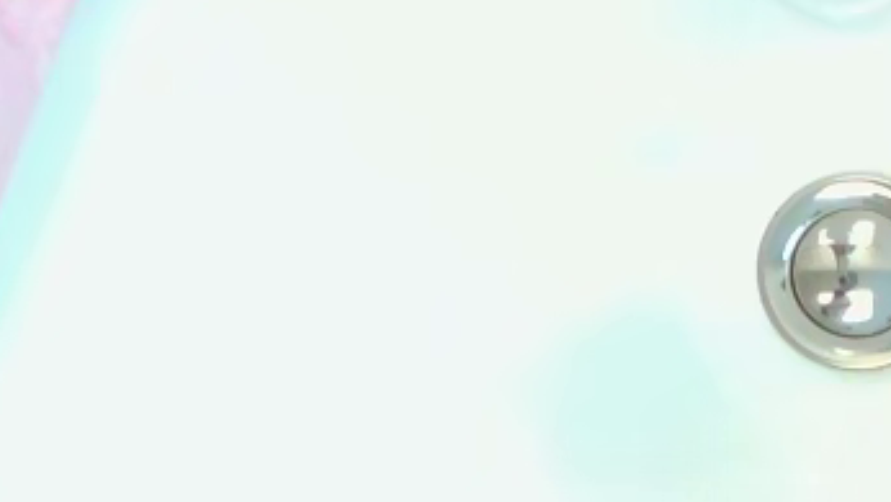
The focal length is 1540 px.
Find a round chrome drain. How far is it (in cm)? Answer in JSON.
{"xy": [856, 253], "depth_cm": 47.9}
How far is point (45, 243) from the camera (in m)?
0.509
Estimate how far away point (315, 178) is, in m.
0.507
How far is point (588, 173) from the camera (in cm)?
50.0
